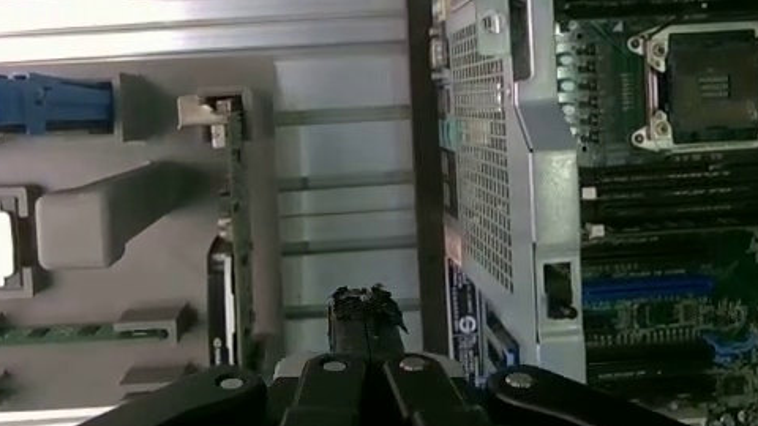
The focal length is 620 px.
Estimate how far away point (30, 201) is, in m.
0.361
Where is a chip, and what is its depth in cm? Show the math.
Position in the image: (717, 82)
Opposite edges: (712, 32), (719, 140)
Span in the image = √((719 - 712)² + (140 - 32)²) = 108 px
Actual span ≈ 6.5 cm
Distance = focal length · actual span / span in the image = 620 · 6.5 / 108 = 37.3 cm
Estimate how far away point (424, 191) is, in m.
0.365
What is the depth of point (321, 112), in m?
0.378
